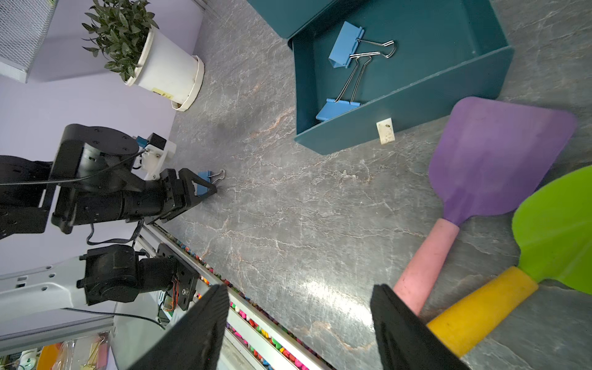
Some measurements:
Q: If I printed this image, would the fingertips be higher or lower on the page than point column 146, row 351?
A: In the image, the fingertips appear higher than point column 146, row 351.
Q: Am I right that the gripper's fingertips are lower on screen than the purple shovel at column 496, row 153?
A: Yes.
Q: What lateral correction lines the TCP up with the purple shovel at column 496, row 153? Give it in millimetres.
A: The sideways correction needed to align the end effector with the purple shovel at column 496, row 153 is 161 millimetres right.
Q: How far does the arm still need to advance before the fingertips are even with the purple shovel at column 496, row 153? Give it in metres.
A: The approach depth from the fingertips to the purple shovel at column 496, row 153 is about 0.099 metres.
